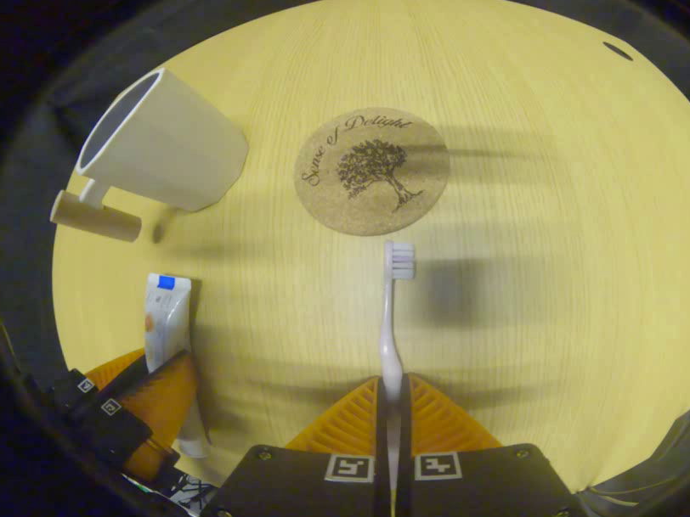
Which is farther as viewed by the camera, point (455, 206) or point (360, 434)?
point (455, 206)

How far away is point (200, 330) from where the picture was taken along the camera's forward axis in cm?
15.8

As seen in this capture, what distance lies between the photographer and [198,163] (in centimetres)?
12.6

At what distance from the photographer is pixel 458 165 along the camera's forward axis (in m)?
0.131

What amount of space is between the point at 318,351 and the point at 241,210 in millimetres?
104

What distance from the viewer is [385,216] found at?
134mm

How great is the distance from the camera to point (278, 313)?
0.475ft

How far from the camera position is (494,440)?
6.7cm

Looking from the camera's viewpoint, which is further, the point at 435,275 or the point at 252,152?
the point at 252,152

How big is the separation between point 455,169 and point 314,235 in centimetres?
8.6

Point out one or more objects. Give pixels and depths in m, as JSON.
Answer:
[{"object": "toothbrush", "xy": [389, 314], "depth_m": 0.131}]

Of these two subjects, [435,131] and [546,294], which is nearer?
[546,294]

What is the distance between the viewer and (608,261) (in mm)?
101

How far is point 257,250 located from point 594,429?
259 mm

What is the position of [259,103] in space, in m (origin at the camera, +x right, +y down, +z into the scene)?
(-0.074, -0.137, 0.176)

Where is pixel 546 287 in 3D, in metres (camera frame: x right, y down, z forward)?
(0.103, 0.016, 0.112)

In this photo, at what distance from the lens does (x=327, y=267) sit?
0.463 feet

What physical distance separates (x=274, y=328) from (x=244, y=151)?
0.418 ft
